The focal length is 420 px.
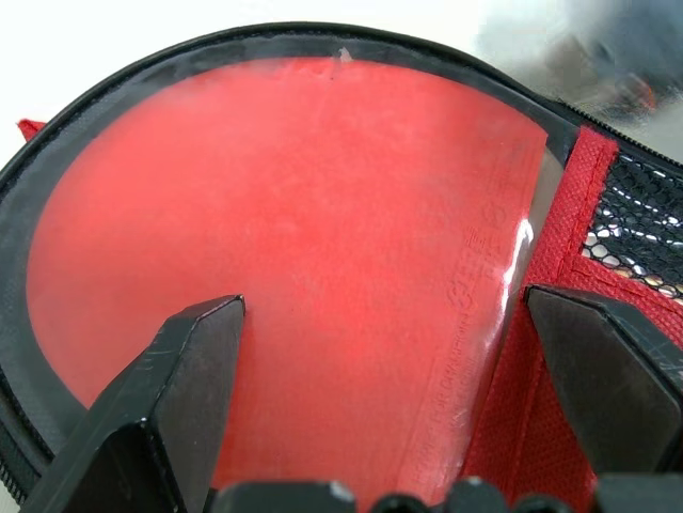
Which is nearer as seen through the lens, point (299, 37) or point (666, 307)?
point (666, 307)

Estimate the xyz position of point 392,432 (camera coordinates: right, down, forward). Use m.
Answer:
(0.011, 0.038, 0.092)

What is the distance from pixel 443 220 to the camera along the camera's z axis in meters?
0.12

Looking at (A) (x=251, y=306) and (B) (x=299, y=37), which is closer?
(A) (x=251, y=306)

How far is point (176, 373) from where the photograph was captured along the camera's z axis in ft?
0.21

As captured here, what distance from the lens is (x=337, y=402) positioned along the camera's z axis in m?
0.10

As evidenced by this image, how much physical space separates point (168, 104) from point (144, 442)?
115 mm

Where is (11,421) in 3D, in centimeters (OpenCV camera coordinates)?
(-7.1, 3.5, 9.0)

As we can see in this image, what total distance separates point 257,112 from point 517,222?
0.09 meters

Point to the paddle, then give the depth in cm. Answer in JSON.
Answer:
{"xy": [321, 268], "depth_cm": 11.2}

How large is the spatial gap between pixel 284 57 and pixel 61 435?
0.13m

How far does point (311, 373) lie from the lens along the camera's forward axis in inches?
3.90

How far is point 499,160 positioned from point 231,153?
0.08 metres

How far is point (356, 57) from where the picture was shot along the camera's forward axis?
15.0cm

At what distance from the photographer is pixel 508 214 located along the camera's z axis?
11.9cm

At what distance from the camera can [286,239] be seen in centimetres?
11.6

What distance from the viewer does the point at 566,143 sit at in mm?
130
